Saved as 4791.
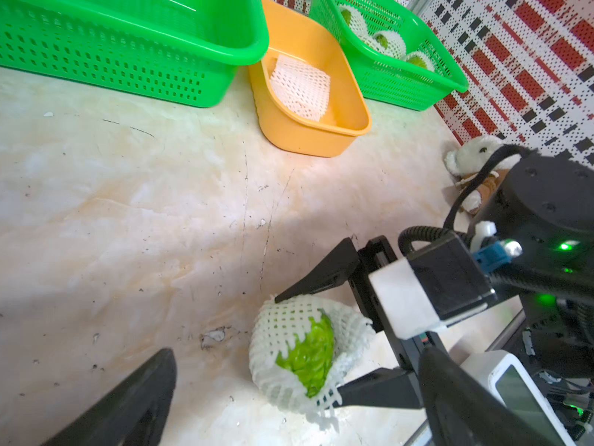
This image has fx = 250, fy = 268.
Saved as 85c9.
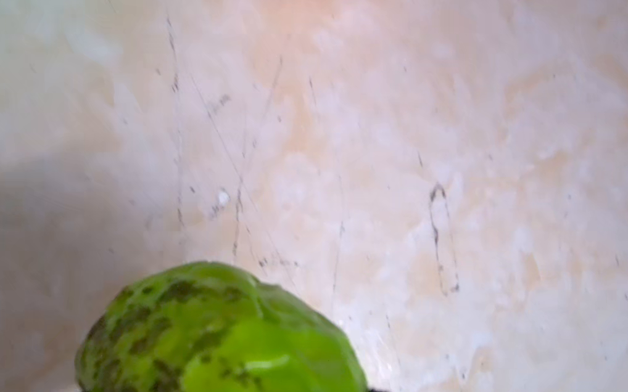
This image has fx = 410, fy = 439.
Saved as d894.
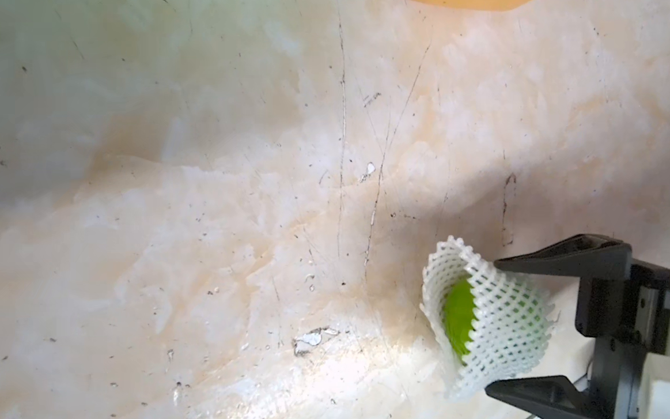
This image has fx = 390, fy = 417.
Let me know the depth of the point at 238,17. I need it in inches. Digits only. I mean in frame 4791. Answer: 12.5
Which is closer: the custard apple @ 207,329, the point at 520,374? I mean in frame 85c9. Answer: custard apple @ 207,329
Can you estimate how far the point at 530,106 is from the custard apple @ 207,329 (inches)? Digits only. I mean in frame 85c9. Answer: 11.5
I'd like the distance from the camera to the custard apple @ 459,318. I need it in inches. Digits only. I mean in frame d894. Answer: 9.3
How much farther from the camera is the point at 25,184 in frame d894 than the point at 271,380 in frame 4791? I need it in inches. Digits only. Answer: 2.3
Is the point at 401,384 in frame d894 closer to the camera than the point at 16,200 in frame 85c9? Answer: Nope
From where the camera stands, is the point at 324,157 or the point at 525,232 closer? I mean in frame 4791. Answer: point at 525,232
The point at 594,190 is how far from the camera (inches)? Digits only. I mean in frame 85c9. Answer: 12.6
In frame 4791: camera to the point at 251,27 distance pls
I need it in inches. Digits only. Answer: 11.2
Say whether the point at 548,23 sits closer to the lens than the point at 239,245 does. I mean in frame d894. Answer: Nope
